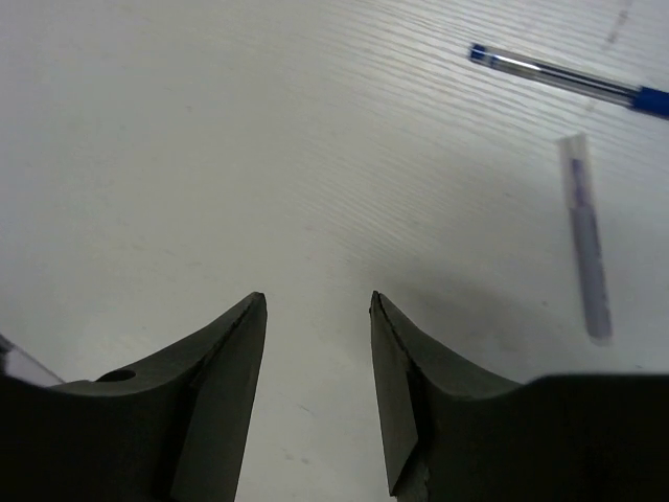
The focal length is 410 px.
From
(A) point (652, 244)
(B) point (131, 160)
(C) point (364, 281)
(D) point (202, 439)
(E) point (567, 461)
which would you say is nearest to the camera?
(E) point (567, 461)

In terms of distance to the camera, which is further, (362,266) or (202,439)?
(362,266)

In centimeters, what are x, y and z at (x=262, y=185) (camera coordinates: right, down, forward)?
(-5.2, -5.2, 29.6)

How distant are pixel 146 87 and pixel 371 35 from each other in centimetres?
18.1

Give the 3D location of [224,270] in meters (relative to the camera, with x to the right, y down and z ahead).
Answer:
(-0.089, 0.011, 0.329)

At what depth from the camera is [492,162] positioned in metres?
0.235

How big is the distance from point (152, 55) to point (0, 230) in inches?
11.09

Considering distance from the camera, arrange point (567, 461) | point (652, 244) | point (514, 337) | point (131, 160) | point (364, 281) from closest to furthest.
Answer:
point (567, 461) < point (652, 244) < point (514, 337) < point (364, 281) < point (131, 160)

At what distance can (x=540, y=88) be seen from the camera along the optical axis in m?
0.217

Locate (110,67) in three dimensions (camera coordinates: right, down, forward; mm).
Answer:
(-179, -151, 322)

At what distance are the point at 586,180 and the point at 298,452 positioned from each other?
0.297 m

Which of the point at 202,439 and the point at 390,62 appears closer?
the point at 202,439

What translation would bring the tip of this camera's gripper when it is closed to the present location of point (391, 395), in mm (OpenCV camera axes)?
(20, 18, -49)

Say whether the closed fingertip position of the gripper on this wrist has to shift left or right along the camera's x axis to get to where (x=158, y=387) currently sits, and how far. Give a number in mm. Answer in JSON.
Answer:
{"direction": "left", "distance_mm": 22}

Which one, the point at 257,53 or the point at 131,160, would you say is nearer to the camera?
the point at 257,53

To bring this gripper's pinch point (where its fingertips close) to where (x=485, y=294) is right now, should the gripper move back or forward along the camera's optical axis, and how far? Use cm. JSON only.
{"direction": "forward", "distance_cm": 10.6}

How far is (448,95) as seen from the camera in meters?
0.235

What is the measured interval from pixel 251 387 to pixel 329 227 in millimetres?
171

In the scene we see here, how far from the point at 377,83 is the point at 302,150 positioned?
0.065m

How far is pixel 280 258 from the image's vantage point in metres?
0.306

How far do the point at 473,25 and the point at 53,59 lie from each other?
0.338 metres

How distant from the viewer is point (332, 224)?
28.3 cm

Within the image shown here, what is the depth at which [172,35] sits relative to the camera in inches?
11.55

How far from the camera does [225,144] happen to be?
11.79 inches

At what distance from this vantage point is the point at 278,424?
34.9cm

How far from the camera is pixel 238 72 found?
0.922ft

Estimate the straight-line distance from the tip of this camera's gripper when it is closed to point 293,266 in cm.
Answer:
15.7
